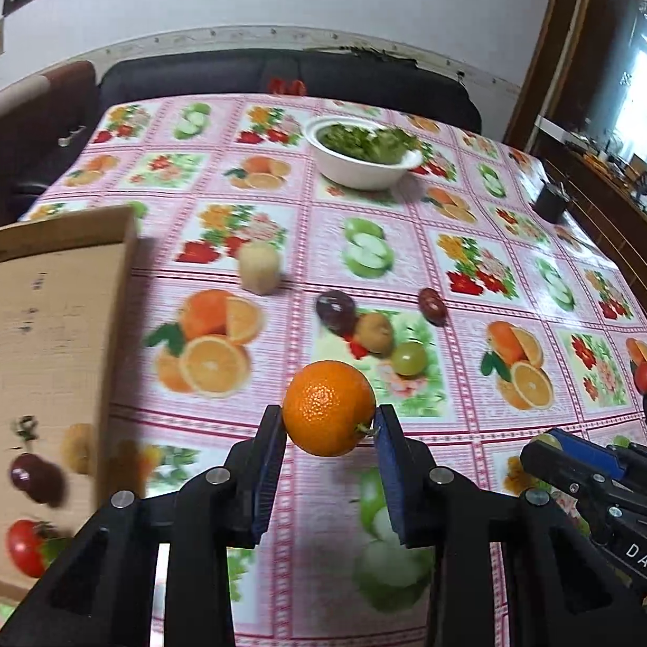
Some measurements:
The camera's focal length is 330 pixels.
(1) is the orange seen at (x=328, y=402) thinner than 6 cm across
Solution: Yes.
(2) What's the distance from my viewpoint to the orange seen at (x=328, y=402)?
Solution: 10.6 cm.
